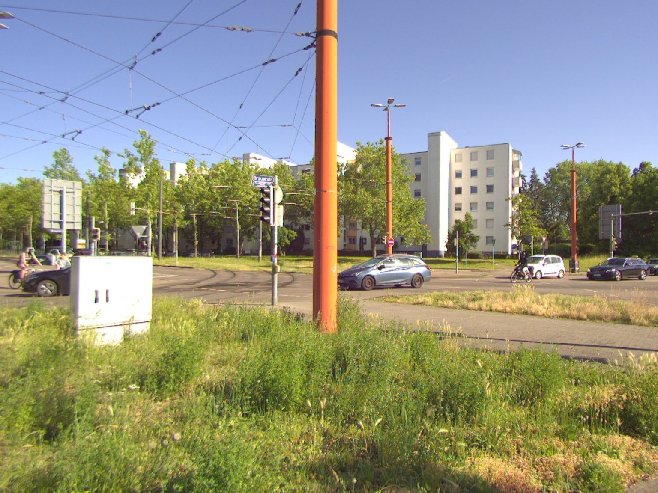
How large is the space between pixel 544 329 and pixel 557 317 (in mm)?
1823

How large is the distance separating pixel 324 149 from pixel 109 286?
4.21 m

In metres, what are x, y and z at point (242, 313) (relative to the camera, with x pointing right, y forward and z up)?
(-1.45, 7.21, -1.08)

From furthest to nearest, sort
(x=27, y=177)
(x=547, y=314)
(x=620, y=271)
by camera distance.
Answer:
(x=27, y=177) → (x=620, y=271) → (x=547, y=314)

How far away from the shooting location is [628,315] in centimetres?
938

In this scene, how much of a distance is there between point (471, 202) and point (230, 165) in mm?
39876

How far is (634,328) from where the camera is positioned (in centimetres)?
813

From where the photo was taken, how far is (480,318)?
9.48 m

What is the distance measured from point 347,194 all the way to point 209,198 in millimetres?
23473

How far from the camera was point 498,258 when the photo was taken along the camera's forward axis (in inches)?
2295

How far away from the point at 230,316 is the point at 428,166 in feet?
221

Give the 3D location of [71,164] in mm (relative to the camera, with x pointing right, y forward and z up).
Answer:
(-34199, 57899, 10580)

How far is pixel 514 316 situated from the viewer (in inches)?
386

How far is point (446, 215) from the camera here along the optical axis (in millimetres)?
72462

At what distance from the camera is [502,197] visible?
68335 mm

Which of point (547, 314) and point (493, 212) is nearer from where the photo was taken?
point (547, 314)

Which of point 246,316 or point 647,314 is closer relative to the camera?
point 246,316

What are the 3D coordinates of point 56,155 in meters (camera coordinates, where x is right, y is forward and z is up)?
(-35.23, 56.47, 11.35)

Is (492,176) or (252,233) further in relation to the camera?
(252,233)

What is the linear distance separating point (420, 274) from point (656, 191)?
175 feet

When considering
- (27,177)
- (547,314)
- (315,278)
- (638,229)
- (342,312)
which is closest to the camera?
(342,312)

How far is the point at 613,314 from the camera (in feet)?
31.9

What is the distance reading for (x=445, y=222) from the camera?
72.2 meters
